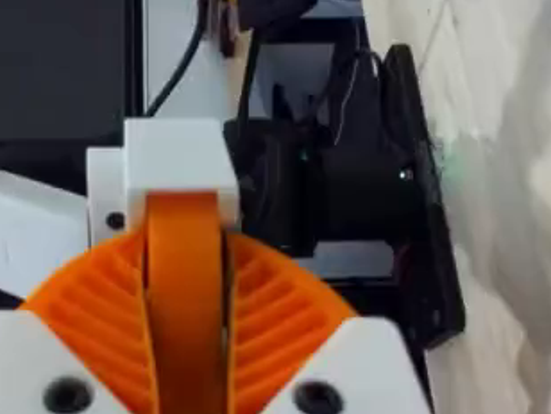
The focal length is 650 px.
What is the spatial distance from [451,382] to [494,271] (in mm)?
91

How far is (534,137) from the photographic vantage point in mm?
325

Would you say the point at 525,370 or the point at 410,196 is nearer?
the point at 525,370

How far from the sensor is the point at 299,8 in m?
0.837

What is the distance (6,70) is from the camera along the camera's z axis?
8.011 ft

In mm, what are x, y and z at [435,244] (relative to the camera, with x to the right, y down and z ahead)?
(94, 23, 411)

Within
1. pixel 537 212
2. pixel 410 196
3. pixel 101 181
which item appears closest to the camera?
pixel 101 181

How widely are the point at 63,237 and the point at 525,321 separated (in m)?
0.224

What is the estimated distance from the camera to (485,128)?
1.211 feet

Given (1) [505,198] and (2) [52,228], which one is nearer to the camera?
(2) [52,228]

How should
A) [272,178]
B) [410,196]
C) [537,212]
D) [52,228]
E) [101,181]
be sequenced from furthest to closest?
1. [410,196]
2. [272,178]
3. [537,212]
4. [52,228]
5. [101,181]

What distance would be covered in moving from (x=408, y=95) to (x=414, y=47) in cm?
3.6

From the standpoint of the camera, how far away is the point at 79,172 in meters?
0.315

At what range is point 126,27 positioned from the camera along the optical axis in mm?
2541

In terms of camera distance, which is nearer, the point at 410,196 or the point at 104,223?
the point at 104,223

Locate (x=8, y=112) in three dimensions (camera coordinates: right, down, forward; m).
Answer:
(-1.030, -0.369, 2.416)

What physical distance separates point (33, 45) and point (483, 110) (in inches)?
95.59

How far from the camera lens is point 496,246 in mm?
361

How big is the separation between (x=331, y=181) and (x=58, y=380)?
1.073 feet

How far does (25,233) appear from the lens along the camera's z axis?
298 mm

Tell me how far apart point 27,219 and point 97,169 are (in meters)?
0.060

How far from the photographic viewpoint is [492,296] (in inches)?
14.35

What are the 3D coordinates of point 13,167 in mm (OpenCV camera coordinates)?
(-134, -20, 320)
